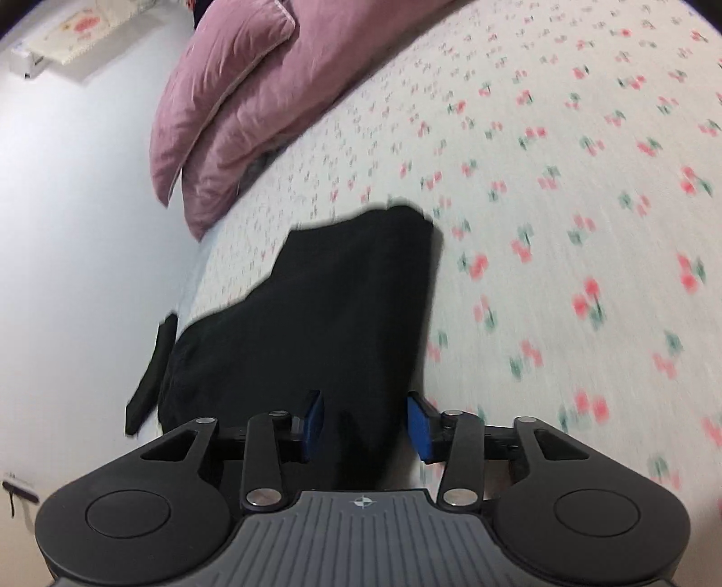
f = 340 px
Need the closer of the spot at (236,45) and the spot at (502,170) to the camera. spot at (502,170)
Say how much deeper the spot at (105,220) sits than the spot at (308,251). [mm] Just the number. 794
Find the distance between the spot at (444,330) and the camera. [mm] Just the number. 145
Identify the one closer to the camera: the spot at (144,415) or the spot at (401,75). spot at (401,75)
